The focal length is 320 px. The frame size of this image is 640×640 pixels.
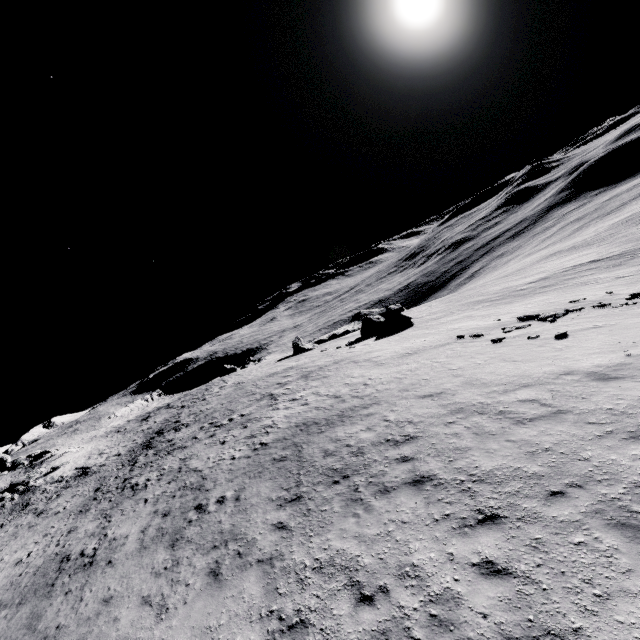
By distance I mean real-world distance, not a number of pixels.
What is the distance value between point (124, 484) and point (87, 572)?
10.5 m

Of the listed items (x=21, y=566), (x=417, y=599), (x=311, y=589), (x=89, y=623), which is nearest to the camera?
(x=417, y=599)

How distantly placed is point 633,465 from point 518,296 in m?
32.0

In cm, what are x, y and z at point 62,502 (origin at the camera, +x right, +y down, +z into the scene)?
(-2087, 1479, 2594)

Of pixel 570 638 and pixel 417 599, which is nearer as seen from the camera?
pixel 570 638

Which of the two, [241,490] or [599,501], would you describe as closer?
[599,501]

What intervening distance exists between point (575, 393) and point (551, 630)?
6.76 m

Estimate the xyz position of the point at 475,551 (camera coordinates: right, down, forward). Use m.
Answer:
(2.82, 4.19, 5.79)

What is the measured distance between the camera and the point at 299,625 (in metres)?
5.99

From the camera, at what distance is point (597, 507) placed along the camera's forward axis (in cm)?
557

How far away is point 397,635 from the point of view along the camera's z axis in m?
5.06

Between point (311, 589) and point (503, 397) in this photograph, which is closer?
point (311, 589)

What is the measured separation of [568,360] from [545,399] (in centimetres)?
334

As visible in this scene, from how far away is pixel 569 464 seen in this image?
671 centimetres

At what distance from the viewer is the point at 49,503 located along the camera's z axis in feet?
91.1

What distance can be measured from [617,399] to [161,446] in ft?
96.2

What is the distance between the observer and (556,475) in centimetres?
659

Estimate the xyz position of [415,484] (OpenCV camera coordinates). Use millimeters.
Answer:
(2460, 4237, 8242)

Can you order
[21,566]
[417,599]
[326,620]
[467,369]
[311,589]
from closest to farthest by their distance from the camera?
1. [417,599]
2. [326,620]
3. [311,589]
4. [467,369]
5. [21,566]

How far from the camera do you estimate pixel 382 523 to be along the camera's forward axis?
24.5 ft

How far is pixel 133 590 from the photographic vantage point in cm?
963

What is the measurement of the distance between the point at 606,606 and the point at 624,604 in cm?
21

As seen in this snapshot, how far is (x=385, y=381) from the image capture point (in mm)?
16719
